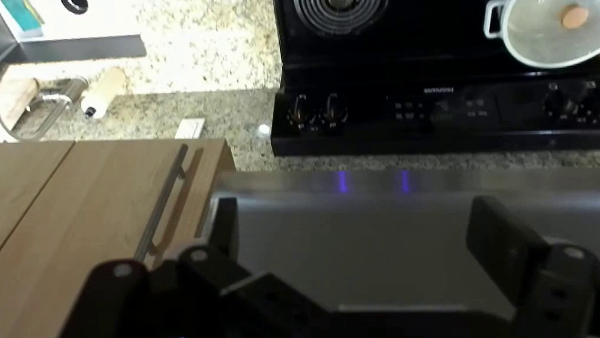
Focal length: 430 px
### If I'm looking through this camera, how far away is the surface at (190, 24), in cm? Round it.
It's about 114 cm away.

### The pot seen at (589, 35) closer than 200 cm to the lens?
Yep.

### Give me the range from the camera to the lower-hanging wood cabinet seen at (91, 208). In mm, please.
Around 571 mm.

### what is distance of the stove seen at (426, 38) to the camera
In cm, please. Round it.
Close to 108 cm.

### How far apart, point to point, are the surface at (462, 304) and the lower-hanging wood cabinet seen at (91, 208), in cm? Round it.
Roughly 47 cm.

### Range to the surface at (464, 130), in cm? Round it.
Approximately 95 cm.

